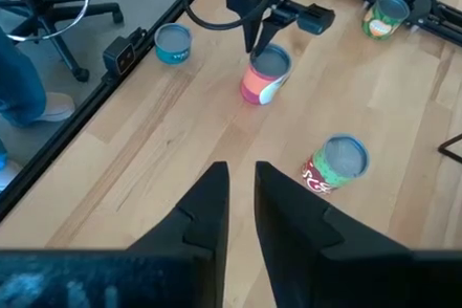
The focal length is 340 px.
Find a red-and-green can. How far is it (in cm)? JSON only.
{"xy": [337, 162], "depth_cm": 45.3}
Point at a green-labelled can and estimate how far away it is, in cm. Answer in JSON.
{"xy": [387, 15], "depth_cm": 62.5}
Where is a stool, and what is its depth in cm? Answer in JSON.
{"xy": [35, 5], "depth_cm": 145.2}
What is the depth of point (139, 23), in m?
1.66
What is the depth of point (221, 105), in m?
0.57
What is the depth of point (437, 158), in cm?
55.9
